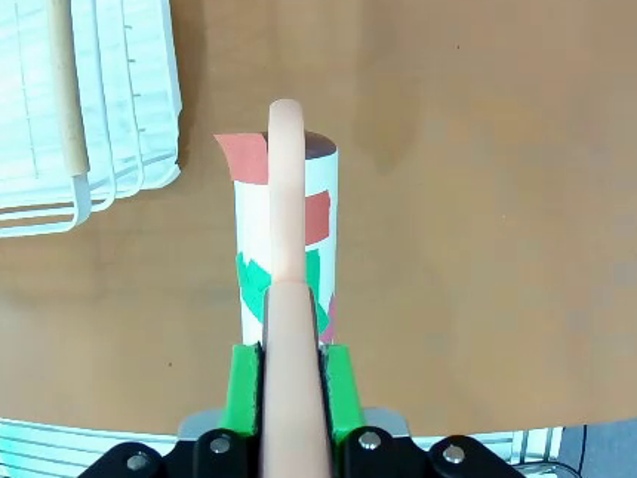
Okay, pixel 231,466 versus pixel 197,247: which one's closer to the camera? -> pixel 231,466
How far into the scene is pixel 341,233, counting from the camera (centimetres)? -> 42.0
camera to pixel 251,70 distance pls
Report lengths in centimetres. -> 39.1
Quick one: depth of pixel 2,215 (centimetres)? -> 45.9
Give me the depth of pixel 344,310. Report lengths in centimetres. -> 44.0
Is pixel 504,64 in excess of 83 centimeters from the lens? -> Nope
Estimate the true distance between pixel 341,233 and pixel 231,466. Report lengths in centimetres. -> 32.3
